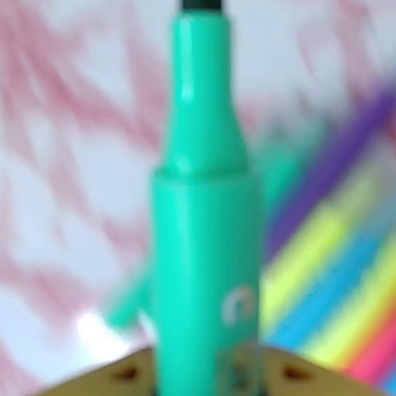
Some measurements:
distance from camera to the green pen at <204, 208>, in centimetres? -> Looks like 6.5 centimetres.
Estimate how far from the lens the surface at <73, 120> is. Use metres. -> The camera is 0.277 metres from the surface at <73, 120>.
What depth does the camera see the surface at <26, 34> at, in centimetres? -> About 30.8 centimetres.
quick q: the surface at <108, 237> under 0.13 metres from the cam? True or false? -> False
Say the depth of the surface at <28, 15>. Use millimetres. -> I'd estimate 312 millimetres.
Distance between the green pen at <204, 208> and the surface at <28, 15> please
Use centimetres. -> ~29.5 centimetres
